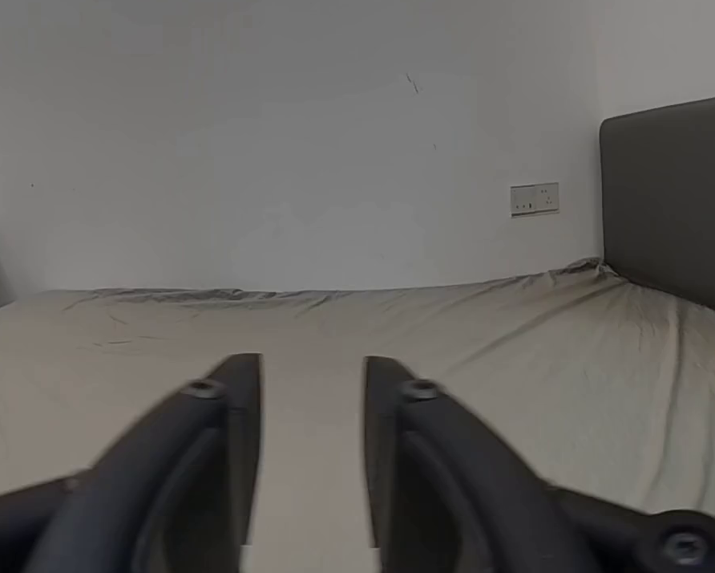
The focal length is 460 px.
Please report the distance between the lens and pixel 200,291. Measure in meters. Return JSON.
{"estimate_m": 1.440}
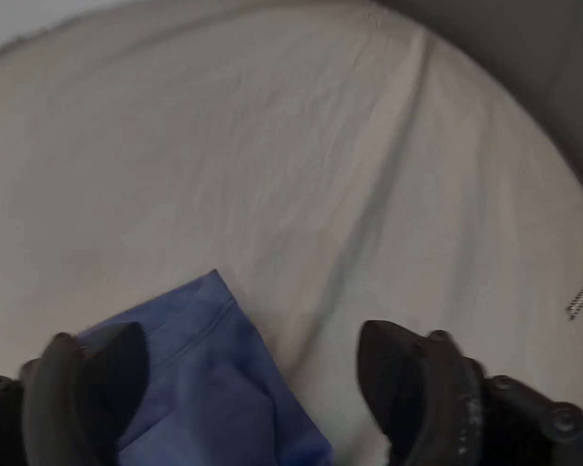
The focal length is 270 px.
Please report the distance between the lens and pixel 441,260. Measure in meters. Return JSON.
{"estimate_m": 0.152}
